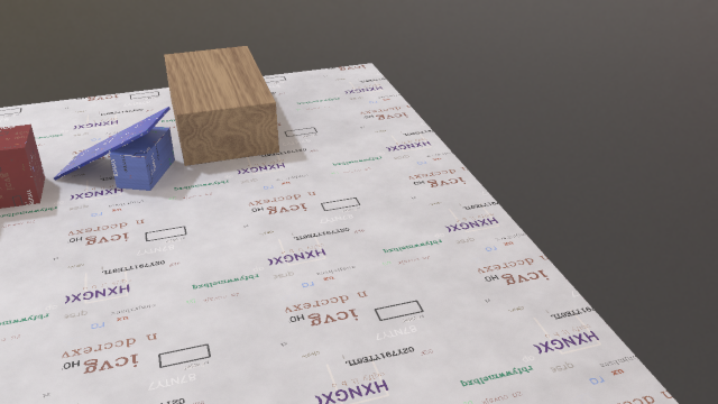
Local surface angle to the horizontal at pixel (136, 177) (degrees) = 90
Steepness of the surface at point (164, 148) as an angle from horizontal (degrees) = 90
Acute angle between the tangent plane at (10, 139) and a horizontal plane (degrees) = 0
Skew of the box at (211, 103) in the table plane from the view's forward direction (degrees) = 17
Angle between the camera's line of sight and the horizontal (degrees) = 32
